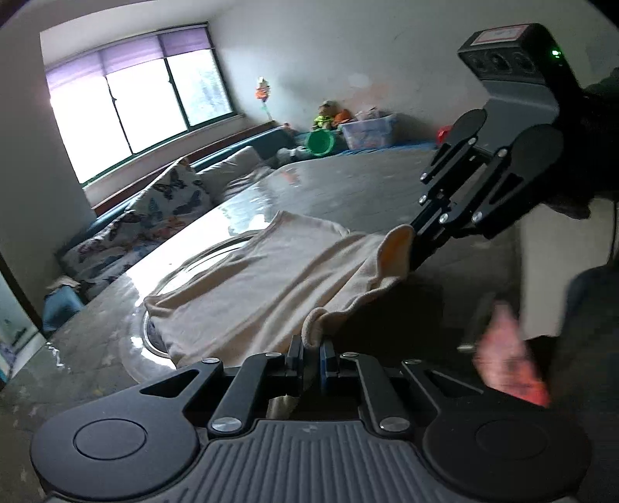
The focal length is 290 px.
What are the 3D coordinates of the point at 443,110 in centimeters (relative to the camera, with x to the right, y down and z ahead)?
(98.4, -120.5, 173.4)

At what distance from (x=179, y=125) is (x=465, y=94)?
2.699m

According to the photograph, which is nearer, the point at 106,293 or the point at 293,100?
the point at 106,293

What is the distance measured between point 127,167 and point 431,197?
277.6 centimetres

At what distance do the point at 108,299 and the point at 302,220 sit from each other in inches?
16.19

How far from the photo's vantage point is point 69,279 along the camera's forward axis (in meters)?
1.262

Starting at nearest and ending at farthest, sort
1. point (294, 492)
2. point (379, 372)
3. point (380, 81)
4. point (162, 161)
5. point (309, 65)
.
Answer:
point (294, 492) → point (379, 372) → point (380, 81) → point (309, 65) → point (162, 161)

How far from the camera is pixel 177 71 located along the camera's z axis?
7.574 feet

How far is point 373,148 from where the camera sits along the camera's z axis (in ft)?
6.750

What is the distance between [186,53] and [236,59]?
0.596 metres

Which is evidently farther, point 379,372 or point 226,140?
point 226,140

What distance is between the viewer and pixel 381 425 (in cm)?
6.3

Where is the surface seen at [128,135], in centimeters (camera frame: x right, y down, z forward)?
(-177.5, -133.6, 214.8)

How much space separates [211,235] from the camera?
0.547 metres

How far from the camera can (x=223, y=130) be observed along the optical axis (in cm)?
281.1

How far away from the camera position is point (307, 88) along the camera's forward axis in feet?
7.542

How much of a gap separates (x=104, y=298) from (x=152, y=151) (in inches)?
95.20

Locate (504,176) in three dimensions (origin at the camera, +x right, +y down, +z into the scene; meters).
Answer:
(0.121, -0.060, 0.143)

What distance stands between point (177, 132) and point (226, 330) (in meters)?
3.044

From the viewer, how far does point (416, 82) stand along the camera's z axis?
1.717 metres

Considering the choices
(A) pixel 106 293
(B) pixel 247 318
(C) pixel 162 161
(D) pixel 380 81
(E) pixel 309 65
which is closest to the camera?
(B) pixel 247 318

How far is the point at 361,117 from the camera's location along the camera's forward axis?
1970 millimetres

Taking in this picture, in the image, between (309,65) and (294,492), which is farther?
(309,65)
